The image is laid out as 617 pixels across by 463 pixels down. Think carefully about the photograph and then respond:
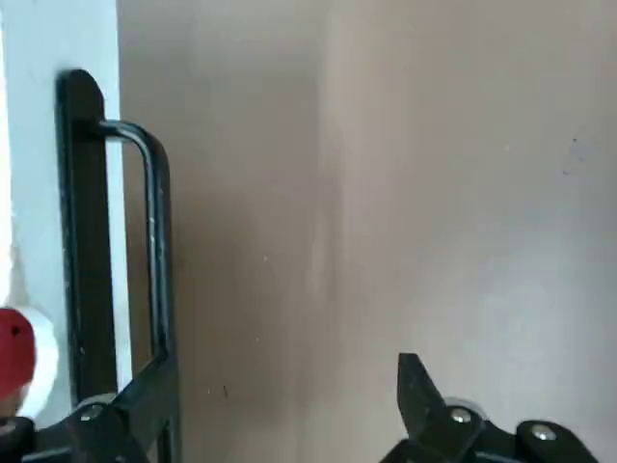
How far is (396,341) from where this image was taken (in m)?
0.312

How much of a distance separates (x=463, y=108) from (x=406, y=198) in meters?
0.087

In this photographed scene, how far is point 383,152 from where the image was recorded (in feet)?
0.999

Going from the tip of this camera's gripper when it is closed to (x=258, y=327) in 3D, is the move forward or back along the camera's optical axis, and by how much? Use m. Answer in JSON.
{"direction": "forward", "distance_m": 0.153}

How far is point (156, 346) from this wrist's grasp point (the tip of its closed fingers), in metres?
0.053

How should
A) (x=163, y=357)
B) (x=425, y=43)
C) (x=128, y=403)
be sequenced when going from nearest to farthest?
1. (x=128, y=403)
2. (x=163, y=357)
3. (x=425, y=43)

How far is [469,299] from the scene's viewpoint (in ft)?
1.024

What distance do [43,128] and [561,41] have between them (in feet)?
1.208

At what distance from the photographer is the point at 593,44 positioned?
30.4cm

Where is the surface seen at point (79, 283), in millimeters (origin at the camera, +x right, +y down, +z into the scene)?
(-102, 20, 164)

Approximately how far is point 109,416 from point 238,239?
21.4 cm

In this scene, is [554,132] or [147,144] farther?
[554,132]

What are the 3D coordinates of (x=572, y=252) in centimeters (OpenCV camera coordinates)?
(22.1, 1.3, 31.2)

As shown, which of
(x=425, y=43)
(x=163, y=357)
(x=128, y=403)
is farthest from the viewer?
(x=425, y=43)

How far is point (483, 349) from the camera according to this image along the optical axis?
314 mm

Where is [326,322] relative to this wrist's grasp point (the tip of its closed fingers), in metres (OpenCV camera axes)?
(0.022, 0.020, 0.154)

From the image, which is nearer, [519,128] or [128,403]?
[128,403]

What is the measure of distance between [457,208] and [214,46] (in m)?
0.237

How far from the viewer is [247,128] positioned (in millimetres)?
301

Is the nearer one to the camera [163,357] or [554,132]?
[163,357]

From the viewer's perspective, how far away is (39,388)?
14.1cm

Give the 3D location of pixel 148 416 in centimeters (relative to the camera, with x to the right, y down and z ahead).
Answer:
(-5.0, 5.6, 11.6)

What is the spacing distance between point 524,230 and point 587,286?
74 millimetres

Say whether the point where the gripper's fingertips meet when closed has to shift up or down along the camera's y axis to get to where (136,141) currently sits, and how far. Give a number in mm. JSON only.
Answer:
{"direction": "up", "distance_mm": 90}

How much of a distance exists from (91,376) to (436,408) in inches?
5.87

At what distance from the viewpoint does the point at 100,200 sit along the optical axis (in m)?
0.178

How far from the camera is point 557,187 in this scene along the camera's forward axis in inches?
12.19
